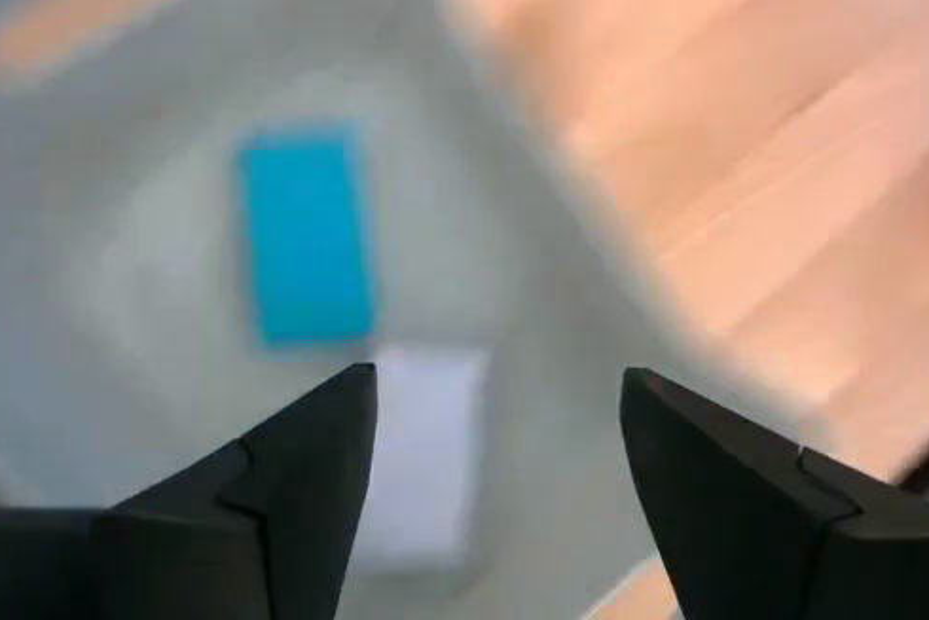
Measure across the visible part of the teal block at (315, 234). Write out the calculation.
True span ≈ 3.6 cm
Edge pixels: (244, 241), (369, 230)
Span in the image = √((369 - 244)² + (241 - 230)²) = 125 px
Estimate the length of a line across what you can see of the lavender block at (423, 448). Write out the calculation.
True span ≈ 7.6 cm
Edge pixels: (408, 573), (437, 346)
Span in the image = √((437 - 408)² + (573 - 346)²) = 229 px
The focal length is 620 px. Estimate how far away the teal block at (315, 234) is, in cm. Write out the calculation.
Distance = focal length × true span / span in the image = 620 × 3.6 / 125 = 17.9 cm
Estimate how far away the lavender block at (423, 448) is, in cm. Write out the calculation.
Distance = focal length × true span / span in the image = 620 × 7.6 / 229 = 20.6 cm
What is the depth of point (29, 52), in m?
0.182
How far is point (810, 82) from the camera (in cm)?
23.5
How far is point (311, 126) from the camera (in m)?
0.198
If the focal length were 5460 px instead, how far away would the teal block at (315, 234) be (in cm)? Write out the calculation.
Distance = focal length × true span / span in the image = 5460 × 3.6 / 125 = 157.2 cm
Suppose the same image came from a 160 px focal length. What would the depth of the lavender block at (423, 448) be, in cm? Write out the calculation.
Distance = focal length × true span / span in the image = 160 × 7.6 / 229 = 5.3 cm
